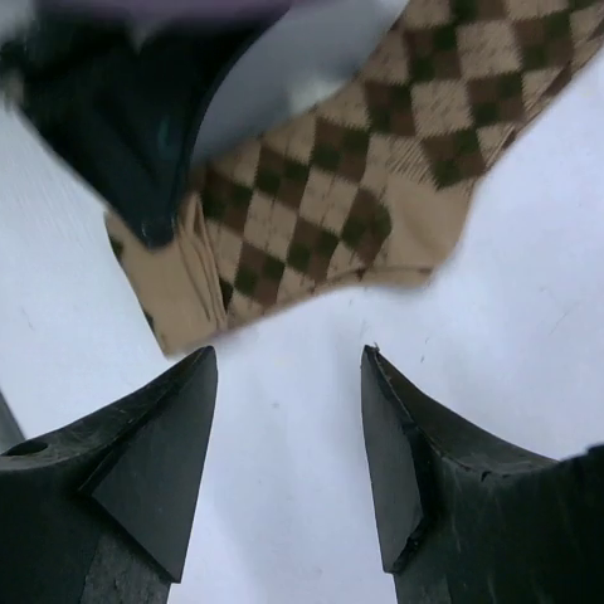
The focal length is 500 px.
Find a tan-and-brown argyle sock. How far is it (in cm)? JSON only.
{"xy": [351, 194], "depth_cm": 24.3}
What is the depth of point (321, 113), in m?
0.238
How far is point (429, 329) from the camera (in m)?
0.252
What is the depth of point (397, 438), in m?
0.089
